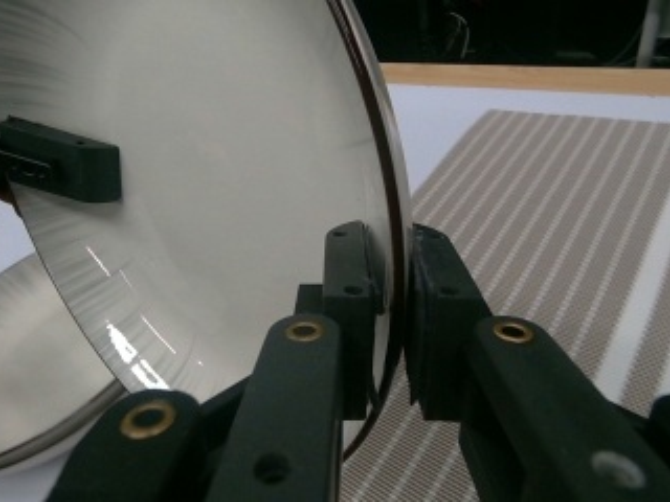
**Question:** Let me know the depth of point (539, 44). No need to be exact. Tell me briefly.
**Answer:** Approximately 149 cm.

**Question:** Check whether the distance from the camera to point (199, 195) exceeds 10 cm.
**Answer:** Yes.

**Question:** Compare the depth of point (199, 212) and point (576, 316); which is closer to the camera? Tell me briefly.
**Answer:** That's point (199, 212).

